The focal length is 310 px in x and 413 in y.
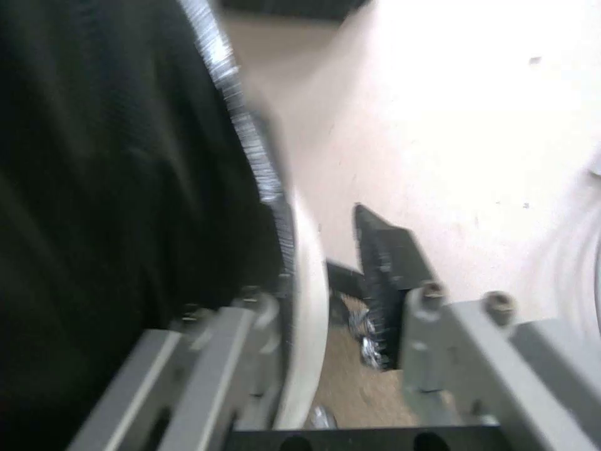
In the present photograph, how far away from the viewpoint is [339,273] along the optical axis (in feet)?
1.880

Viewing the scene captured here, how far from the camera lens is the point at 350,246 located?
1.774 feet

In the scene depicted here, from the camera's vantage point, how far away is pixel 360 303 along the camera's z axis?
57.4 cm

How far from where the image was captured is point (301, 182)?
0.502m

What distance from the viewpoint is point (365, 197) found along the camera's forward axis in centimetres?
47.6
